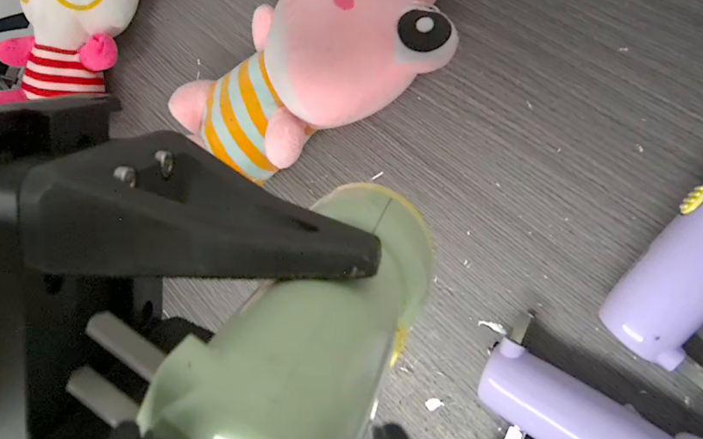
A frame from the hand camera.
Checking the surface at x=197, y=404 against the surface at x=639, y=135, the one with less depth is the surface at x=197, y=404.
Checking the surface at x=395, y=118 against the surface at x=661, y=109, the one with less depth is the surface at x=661, y=109.
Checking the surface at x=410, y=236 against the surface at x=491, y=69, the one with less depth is the surface at x=410, y=236.
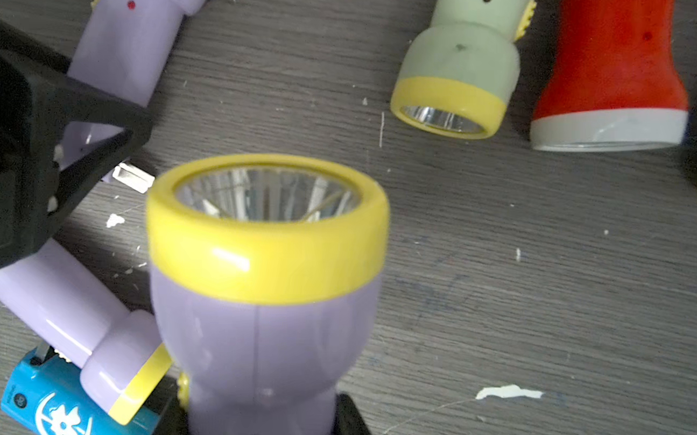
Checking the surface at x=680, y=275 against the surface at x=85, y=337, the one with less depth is the surface at x=85, y=337.
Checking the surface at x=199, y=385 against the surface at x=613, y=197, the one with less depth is the surface at x=199, y=385.
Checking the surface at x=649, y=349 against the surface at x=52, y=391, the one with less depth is the surface at x=52, y=391.
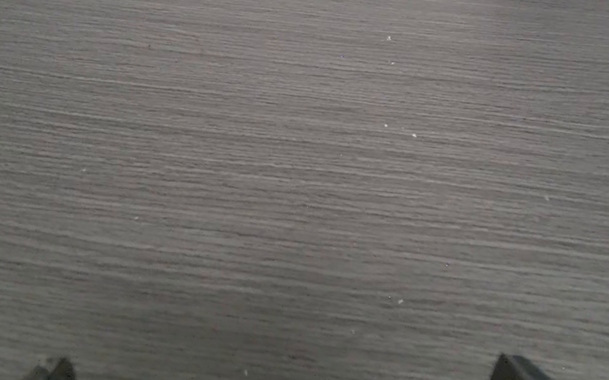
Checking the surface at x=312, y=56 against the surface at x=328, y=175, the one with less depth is the surface at x=328, y=175.
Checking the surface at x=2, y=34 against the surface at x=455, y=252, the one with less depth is the surface at x=455, y=252.
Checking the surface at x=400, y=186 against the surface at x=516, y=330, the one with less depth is the surface at x=516, y=330.
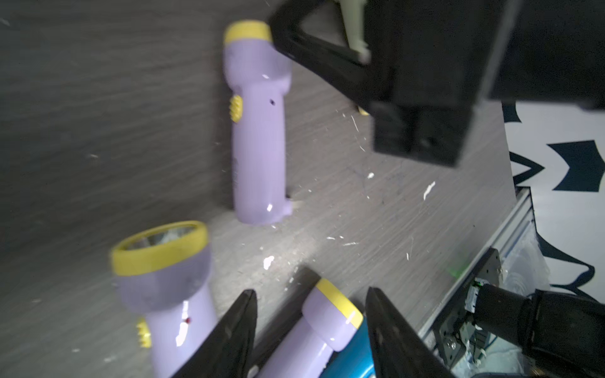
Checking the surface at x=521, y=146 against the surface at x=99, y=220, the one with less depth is the surface at x=99, y=220.
